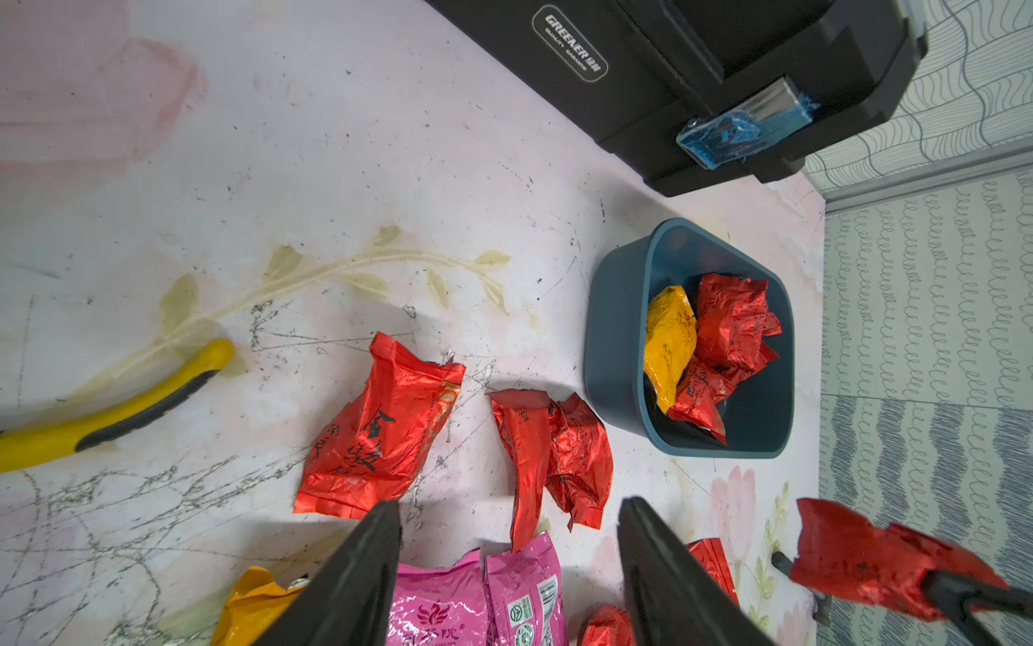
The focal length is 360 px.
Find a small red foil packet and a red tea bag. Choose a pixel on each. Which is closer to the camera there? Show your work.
Small red foil packet: pixel (367, 456), depth ≈ 17.5 cm
Red tea bag: pixel (579, 478), depth ≈ 25.3 cm
Comparison: 17.5 < 25.3
Closer to the camera: small red foil packet
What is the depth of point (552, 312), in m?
0.286
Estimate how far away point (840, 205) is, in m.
0.682
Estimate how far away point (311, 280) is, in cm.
19.6
